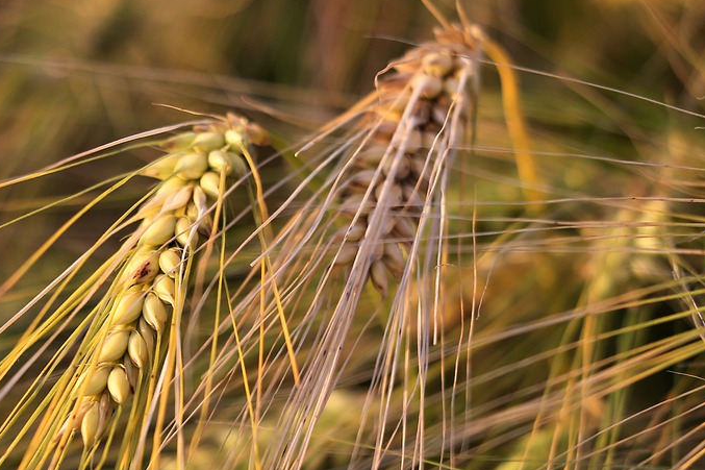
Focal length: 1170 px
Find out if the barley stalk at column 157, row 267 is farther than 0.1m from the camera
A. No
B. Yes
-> B
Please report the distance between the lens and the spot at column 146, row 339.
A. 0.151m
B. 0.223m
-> B
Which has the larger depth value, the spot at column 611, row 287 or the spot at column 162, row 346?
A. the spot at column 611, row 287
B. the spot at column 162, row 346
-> A
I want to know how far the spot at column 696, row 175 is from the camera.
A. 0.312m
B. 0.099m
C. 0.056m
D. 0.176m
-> A
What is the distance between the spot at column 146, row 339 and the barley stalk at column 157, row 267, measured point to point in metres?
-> 0.015m
